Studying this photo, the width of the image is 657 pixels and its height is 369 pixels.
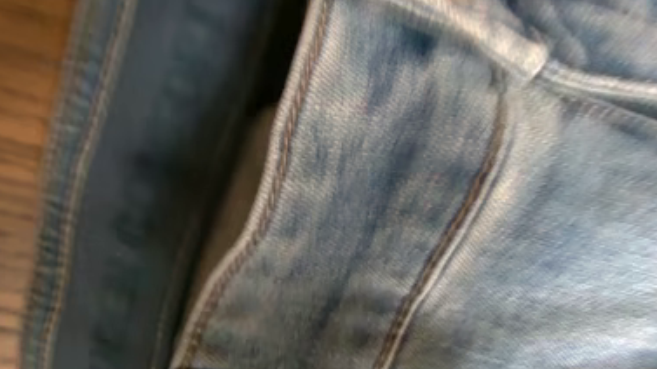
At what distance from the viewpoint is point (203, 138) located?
12.7 centimetres

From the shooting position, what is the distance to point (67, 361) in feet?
0.46

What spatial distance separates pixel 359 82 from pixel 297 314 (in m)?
0.04

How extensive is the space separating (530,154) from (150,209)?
82 millimetres

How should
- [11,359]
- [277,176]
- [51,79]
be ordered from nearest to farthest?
[277,176], [51,79], [11,359]

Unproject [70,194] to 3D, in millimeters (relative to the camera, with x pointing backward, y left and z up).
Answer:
(-131, 60, -2)

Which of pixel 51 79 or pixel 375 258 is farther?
pixel 51 79

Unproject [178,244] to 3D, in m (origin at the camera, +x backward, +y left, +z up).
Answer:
(-0.131, 0.035, -0.014)

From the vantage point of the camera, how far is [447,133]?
95 millimetres

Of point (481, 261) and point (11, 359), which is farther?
point (11, 359)

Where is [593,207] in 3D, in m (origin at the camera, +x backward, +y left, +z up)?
(-0.104, -0.048, -0.004)

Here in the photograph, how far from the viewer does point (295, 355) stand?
0.346 ft

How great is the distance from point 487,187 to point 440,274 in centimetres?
1.7

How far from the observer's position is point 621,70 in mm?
108

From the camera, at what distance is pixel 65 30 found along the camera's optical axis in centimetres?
12.1

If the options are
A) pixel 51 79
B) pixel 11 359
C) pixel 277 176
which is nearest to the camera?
pixel 277 176

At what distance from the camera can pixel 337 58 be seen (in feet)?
0.30

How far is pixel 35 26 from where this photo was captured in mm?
119

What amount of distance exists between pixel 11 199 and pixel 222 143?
52 mm

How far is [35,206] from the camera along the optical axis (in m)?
0.13

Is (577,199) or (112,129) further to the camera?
(112,129)
